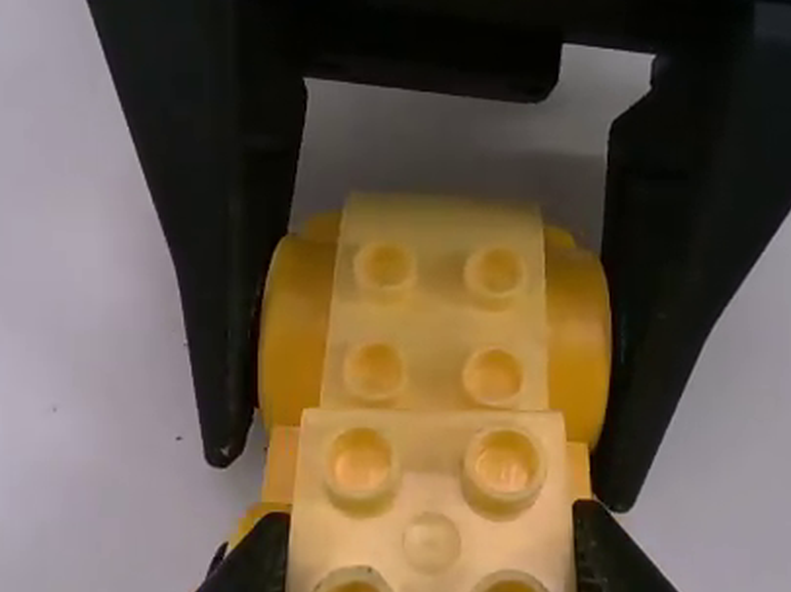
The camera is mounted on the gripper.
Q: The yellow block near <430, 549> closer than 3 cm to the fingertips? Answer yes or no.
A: yes
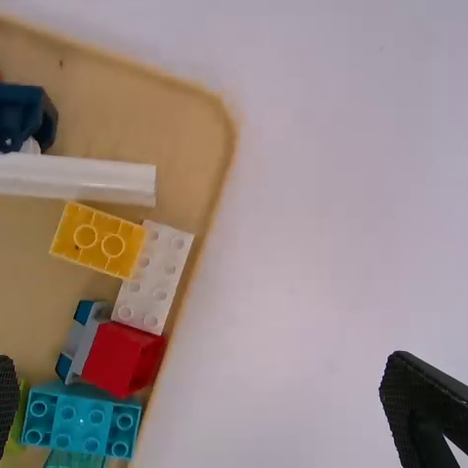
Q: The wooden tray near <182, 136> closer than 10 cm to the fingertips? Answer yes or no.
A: no
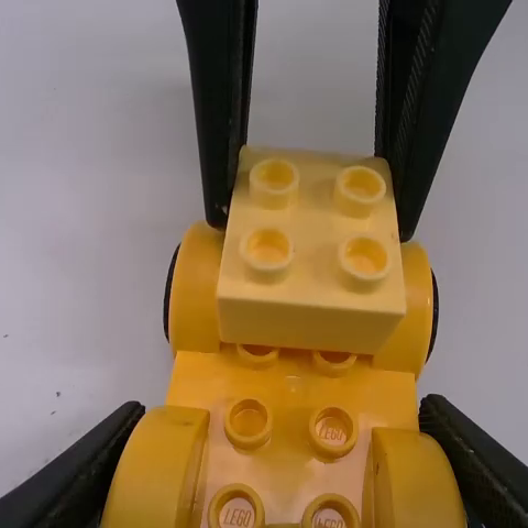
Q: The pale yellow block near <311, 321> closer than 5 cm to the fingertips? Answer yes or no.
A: yes
